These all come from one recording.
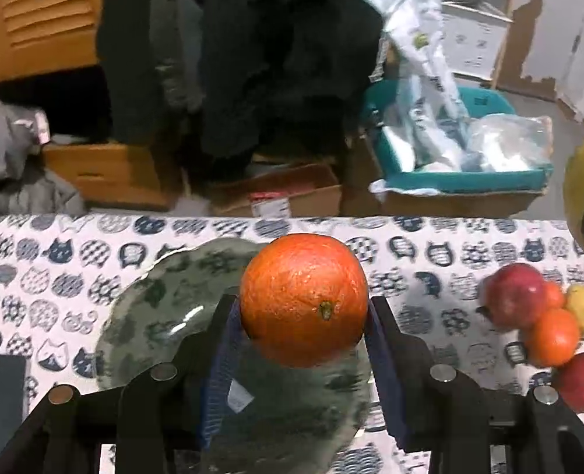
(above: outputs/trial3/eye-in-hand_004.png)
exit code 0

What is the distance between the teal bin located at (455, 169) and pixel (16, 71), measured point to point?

93.5cm

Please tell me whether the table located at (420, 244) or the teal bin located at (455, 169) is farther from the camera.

The teal bin

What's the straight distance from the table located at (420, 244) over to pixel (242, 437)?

28.2cm

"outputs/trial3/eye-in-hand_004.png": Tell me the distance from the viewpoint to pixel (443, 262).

39.0cm

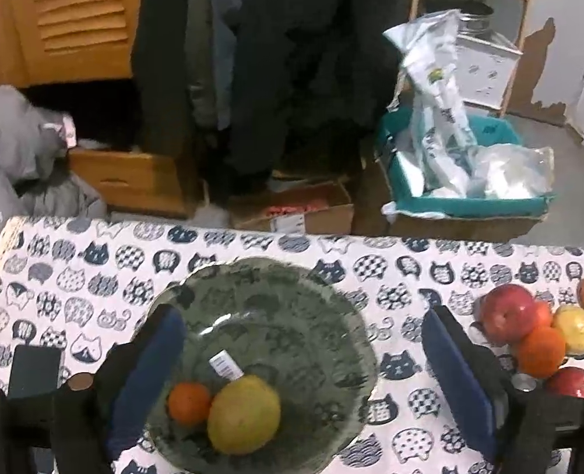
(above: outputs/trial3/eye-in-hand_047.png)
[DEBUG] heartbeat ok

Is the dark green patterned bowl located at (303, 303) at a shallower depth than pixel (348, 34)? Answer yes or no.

Yes

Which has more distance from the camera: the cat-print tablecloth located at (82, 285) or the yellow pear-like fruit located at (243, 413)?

The cat-print tablecloth

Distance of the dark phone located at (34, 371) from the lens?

32.2cm

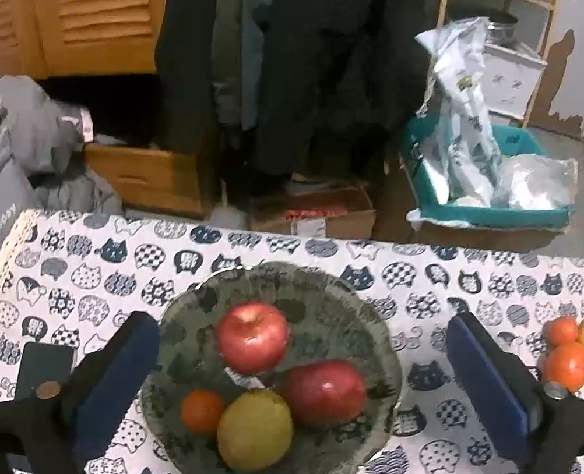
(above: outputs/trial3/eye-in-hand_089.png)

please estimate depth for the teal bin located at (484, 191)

59.8cm

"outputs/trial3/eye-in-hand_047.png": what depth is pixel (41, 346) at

34.7cm

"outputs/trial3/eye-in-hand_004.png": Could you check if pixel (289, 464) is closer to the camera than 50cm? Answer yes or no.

Yes

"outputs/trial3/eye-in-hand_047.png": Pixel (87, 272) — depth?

42.0cm

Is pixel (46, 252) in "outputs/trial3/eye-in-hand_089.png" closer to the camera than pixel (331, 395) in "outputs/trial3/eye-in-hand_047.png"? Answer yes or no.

No

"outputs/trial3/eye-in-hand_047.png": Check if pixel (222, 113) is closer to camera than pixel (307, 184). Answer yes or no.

Yes

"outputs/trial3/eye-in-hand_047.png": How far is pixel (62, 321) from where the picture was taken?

37.7cm

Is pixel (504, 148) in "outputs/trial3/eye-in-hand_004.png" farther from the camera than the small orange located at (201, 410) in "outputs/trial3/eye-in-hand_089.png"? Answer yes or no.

Yes

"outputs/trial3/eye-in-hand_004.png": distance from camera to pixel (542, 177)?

54.8cm

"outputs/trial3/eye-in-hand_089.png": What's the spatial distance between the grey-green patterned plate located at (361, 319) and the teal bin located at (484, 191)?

40.6cm

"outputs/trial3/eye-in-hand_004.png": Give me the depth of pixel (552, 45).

127.6cm

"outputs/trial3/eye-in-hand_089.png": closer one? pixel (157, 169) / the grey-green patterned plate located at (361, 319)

The grey-green patterned plate located at (361, 319)

